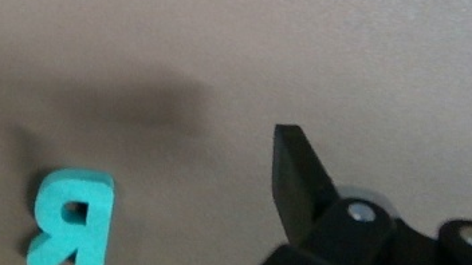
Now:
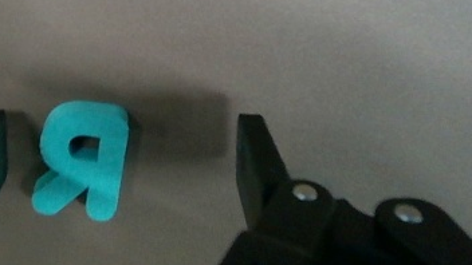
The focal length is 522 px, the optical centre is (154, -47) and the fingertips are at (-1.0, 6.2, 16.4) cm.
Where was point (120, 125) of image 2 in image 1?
[106, 191]
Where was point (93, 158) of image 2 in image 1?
[82, 222]
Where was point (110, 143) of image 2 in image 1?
[97, 208]
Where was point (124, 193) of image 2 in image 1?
[111, 252]
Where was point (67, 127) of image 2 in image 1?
[60, 193]
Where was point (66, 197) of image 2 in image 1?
[57, 258]
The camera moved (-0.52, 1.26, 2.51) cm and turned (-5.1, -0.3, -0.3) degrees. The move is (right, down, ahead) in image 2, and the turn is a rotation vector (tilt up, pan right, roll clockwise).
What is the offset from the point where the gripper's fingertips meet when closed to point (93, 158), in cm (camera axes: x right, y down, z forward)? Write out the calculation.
Match in image 1: (82, 222)
Lens distortion: small
Corrected for the turn = (82, 222) rotated by (5.1, 0.3, 0.3) degrees = (86, 165)
Disparity in x = 86 - 93 = -7 px, too small to triangulate
Estimated depth ~ 15.1 cm
Right of the camera = (x - centre x) * depth / focal length = (93 - 154) * 15.1 / 522 = -1.8 cm
Down from the camera = (y - centre y) * depth / focal length = (158 - (-47)) * 15.1 / 522 = 5.9 cm
Offset = (right, down, depth) - fingertips = (-1.8, 5.9, 15.1) - (-1.0, 6.2, 16.4) = (-0.8, -0.3, -1.3) cm
If I closed now, would that point be between the fingertips? yes
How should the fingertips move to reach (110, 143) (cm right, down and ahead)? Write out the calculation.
Match in image 1: (97, 208)
Lens distortion: small
Corrected for the turn = (97, 208) rotated by (5.1, 0.3, 0.3) degrees = (101, 152)
Disparity in x = 101 - 110 = -9 px, too small to triangulate
Estimated depth ~ 15.0 cm
Right of the camera = (x - centre x) * depth / focal length = (110 - 154) * 15.0 / 522 = -1.3 cm
Down from the camera = (y - centre y) * depth / focal length = (143 - (-47)) * 15.0 / 522 = 5.5 cm
Offset = (right, down, depth) - fingertips = (-1.3, 5.5, 15.0) - (-1.0, 6.2, 16.4) = (-0.3, -0.7, -1.4) cm
If I closed now, would that point be between the fingertips? yes
